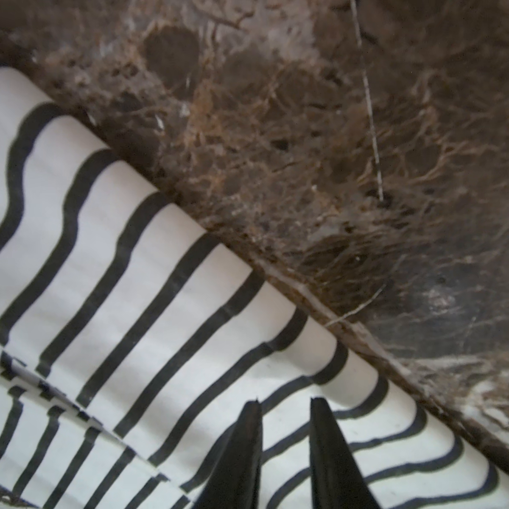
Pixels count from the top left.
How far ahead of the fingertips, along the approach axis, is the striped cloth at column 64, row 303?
17mm
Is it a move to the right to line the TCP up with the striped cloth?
no
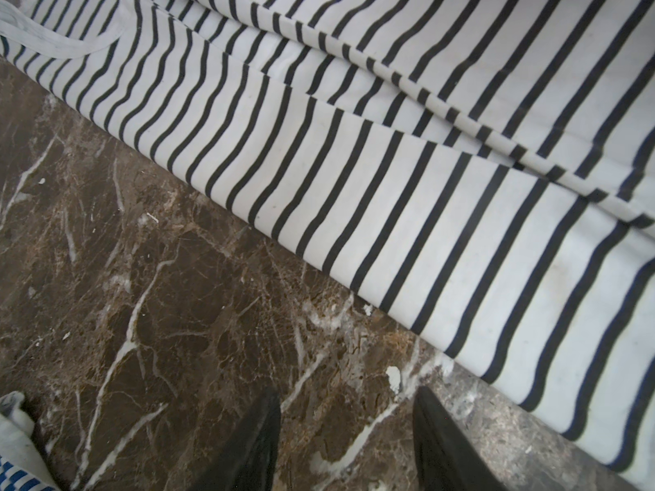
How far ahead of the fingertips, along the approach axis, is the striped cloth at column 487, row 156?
89mm
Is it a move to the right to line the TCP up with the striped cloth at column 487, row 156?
yes
